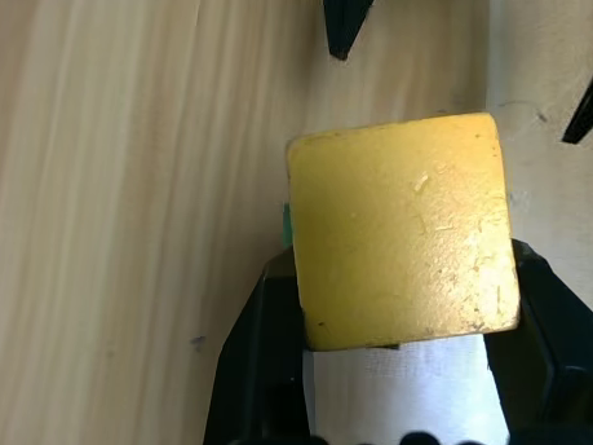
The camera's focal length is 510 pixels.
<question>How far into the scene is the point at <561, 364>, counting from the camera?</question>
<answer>7.9 centimetres.</answer>
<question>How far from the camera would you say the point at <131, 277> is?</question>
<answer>22.3 centimetres.</answer>
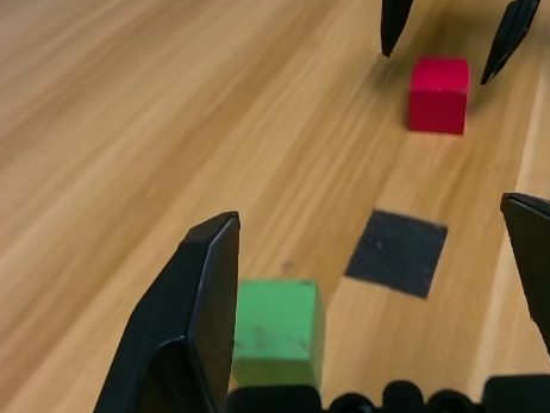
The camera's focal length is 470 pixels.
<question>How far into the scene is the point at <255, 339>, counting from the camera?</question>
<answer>21.9 centimetres.</answer>
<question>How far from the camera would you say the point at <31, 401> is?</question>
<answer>25.3 centimetres.</answer>
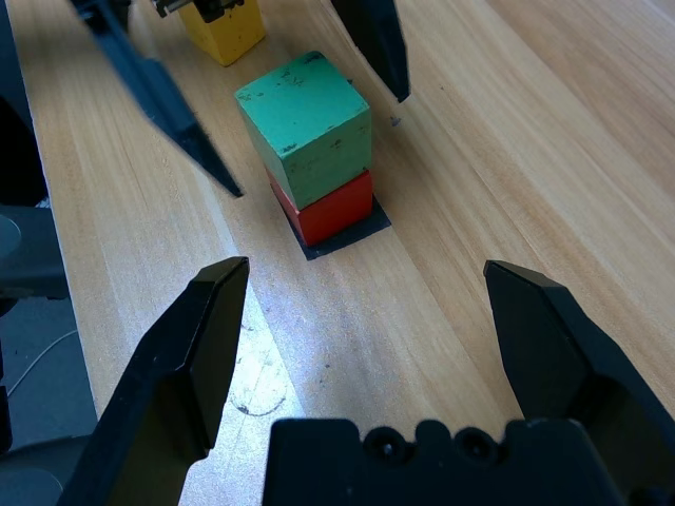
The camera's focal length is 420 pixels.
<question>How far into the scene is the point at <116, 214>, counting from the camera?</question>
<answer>24.1 centimetres.</answer>
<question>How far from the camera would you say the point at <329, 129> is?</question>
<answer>16.0 centimetres.</answer>
